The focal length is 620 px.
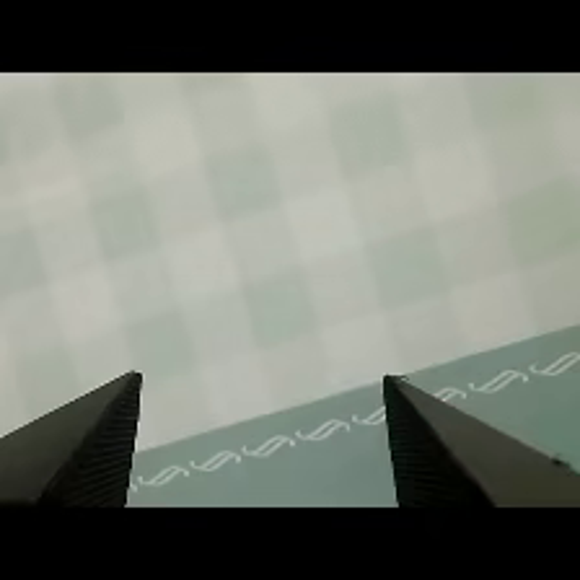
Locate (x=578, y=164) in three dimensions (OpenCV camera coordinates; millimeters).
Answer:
(167, -74, 337)

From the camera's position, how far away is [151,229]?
0.38 metres

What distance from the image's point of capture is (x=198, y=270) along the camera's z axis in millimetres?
377

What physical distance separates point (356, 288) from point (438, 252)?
0.167 feet

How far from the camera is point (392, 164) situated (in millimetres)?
353

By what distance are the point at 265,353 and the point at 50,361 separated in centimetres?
14.0

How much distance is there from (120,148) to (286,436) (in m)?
0.20

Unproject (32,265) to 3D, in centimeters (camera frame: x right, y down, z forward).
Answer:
(-15.1, -2.2, 39.5)

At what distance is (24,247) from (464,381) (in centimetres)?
28.2

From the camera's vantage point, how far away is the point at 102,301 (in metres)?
0.39

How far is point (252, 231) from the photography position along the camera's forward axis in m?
0.37

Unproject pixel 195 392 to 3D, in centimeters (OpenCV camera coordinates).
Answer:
(-4.6, 5.7, 38.2)

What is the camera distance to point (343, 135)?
0.36 metres

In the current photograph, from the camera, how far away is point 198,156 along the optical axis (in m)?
0.37

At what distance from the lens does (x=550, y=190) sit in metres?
0.34

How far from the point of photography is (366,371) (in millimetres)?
364

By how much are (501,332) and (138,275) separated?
0.710ft

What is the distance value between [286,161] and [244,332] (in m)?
0.10
